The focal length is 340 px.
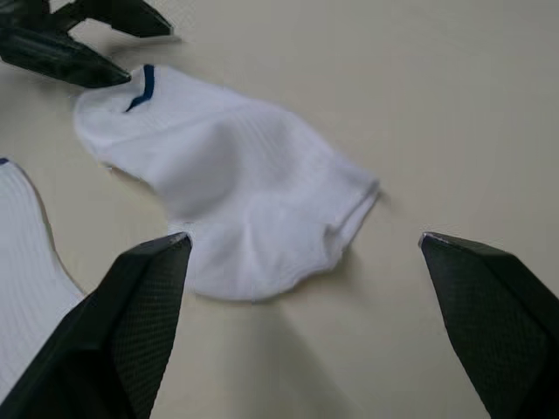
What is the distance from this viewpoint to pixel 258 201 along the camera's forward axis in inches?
6.44

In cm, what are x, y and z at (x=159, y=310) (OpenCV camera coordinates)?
(-2.6, 2.3, 7.5)

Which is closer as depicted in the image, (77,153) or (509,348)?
(509,348)

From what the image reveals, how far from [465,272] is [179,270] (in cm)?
7.2

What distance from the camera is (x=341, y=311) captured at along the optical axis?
0.130 m

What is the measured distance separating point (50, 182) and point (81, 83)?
0.069 metres

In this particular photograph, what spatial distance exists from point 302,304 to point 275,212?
0.044m

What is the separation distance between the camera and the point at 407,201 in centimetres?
15.3

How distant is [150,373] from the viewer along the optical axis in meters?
0.069

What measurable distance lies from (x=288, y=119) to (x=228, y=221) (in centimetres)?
7.1

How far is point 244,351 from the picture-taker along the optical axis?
12.9cm

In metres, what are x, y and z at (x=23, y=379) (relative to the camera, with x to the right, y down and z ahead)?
(-0.045, 0.030, 0.058)

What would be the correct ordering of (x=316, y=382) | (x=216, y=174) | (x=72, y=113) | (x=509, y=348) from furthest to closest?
(x=72, y=113)
(x=216, y=174)
(x=316, y=382)
(x=509, y=348)

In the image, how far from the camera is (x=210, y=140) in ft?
0.578

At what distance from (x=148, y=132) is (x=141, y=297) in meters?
0.162

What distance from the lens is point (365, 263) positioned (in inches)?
5.47

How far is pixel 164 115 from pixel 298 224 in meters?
0.121

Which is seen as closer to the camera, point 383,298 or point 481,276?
point 481,276

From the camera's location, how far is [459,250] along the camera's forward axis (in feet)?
0.270

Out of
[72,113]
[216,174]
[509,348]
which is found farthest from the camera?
[72,113]

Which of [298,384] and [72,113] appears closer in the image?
[298,384]

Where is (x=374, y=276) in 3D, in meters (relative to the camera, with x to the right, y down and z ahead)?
(0.038, 0.027, 0.135)

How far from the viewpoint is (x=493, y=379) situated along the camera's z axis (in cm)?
6.8
